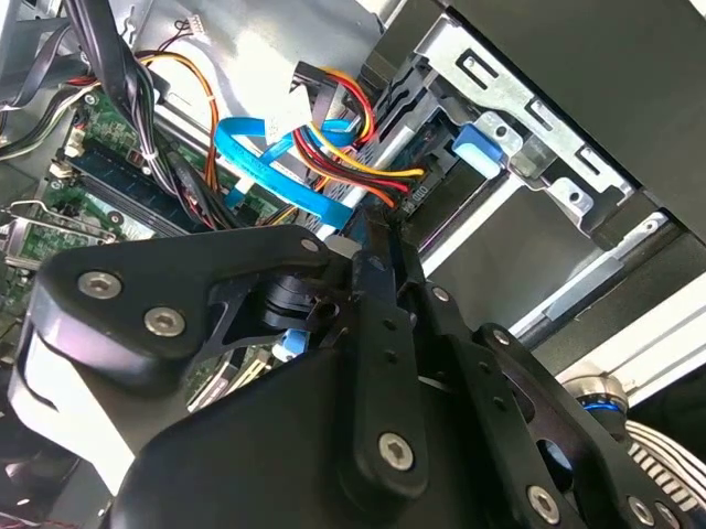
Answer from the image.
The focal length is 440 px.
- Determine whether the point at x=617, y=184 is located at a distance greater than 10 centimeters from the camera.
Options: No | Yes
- Yes
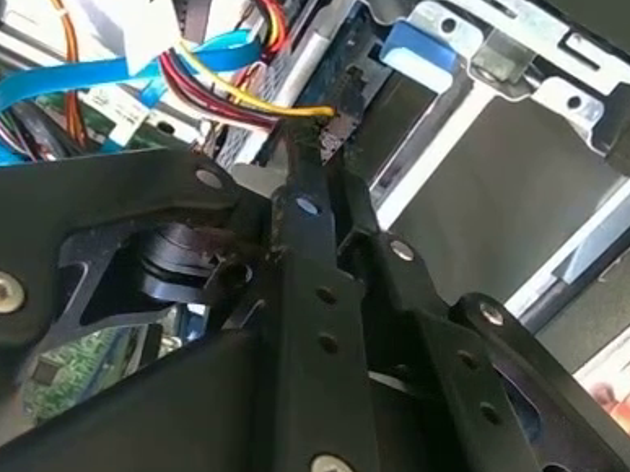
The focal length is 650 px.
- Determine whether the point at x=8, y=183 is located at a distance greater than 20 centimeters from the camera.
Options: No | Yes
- No
